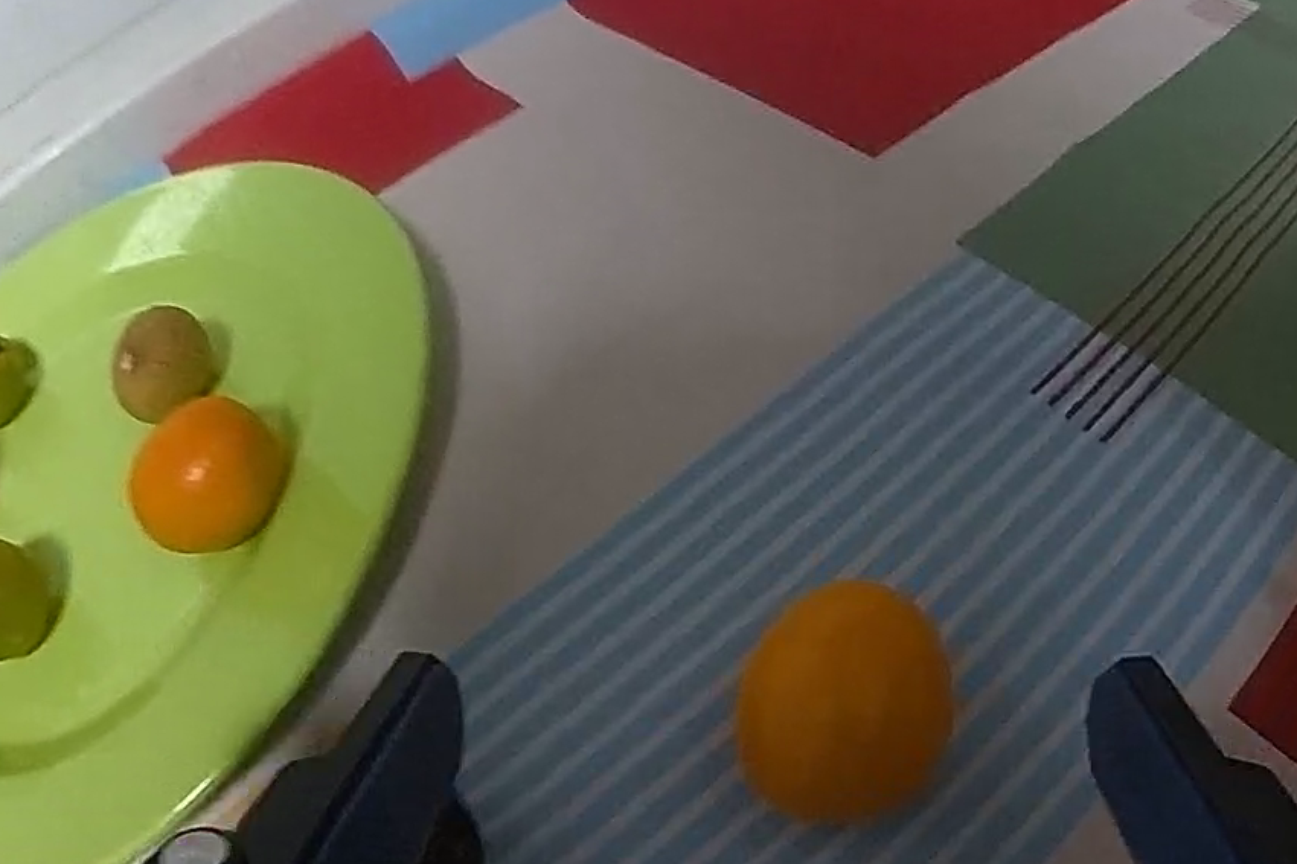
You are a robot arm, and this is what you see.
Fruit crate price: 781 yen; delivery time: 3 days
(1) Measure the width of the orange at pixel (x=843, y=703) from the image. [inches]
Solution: 1.3 inches
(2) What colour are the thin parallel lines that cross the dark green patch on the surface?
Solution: The thin lines are dark, close to black.
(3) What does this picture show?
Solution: A gripper is poised over an orange fruit on a blue striped patch of a patterned surface, beside a green plate holding several more round, fruit-like items.
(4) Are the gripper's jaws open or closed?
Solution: Open
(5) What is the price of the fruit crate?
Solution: The fruit crate costs 781 yen.
